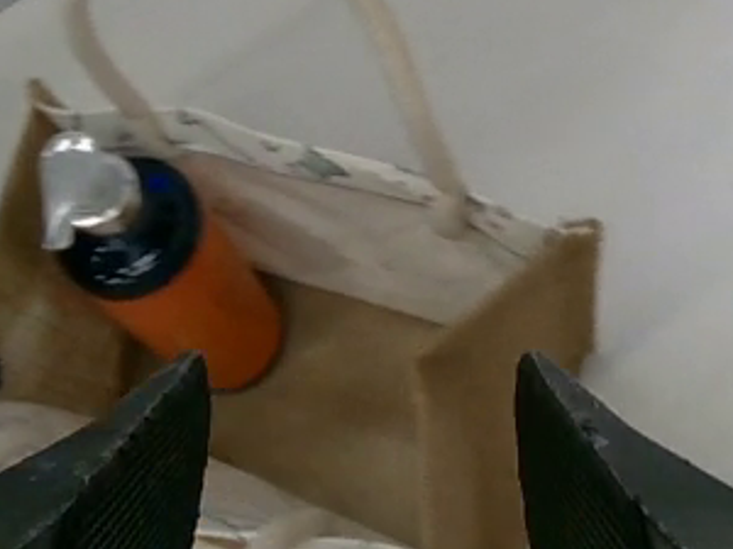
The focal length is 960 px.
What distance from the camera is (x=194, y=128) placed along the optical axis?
1.136 ft

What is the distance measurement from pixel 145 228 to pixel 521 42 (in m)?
0.260

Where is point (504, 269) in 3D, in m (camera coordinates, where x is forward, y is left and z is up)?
(0.343, -0.050, 0.002)

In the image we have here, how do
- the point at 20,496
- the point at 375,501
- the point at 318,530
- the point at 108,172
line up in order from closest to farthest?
1. the point at 20,496
2. the point at 318,530
3. the point at 108,172
4. the point at 375,501

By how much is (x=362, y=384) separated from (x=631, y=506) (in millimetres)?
360

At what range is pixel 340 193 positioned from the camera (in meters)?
0.351

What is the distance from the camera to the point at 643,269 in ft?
1.481

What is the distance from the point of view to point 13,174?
343 millimetres

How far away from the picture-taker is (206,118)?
13.25 inches

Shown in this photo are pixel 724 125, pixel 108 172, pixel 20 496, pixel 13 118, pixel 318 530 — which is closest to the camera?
pixel 20 496

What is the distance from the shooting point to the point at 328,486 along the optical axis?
1.412 ft

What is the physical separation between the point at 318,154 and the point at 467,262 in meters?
0.073

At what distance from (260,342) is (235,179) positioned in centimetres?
9.4

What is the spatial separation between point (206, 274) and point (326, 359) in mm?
103

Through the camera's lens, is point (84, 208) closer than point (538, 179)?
Yes

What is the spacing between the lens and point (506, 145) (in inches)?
19.31

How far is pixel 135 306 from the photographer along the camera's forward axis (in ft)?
1.173

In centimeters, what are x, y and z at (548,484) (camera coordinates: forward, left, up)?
(11.7, -2.2, -2.5)

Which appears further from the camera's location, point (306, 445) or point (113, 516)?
point (306, 445)

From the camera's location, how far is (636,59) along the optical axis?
19.60 inches

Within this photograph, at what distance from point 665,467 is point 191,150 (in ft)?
0.937

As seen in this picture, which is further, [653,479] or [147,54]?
[147,54]

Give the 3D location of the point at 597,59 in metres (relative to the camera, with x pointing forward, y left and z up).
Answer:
(0.502, -0.122, 0.114)
